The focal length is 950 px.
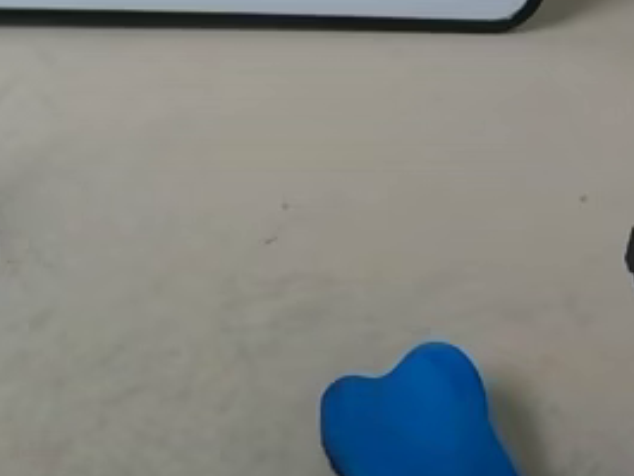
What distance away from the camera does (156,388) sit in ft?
0.718

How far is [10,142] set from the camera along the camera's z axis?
263 millimetres

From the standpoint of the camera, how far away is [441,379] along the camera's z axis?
19.9 centimetres

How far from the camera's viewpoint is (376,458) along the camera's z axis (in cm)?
19.2

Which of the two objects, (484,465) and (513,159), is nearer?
(484,465)

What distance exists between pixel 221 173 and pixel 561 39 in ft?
0.369

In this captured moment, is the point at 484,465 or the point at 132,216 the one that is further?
the point at 132,216

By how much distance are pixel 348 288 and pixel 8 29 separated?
0.471 feet

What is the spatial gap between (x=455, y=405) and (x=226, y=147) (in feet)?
0.340

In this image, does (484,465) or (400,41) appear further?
(400,41)

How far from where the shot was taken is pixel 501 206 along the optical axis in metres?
0.251

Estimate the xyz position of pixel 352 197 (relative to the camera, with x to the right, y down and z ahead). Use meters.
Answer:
(0.009, -0.011, 0.253)

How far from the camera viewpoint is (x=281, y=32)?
29.1 centimetres

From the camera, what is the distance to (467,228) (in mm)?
247

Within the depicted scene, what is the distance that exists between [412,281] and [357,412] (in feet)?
0.158

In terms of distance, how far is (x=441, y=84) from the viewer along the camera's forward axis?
0.278 meters

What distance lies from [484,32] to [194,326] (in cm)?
13.2

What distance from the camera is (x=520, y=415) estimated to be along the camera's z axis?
214 mm

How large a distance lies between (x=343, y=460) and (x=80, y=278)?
8.4 cm

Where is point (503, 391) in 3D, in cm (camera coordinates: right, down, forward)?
(4.0, 3.3, 21.8)

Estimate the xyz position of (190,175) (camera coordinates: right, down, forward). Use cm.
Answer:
(-3.5, -1.7, 25.7)
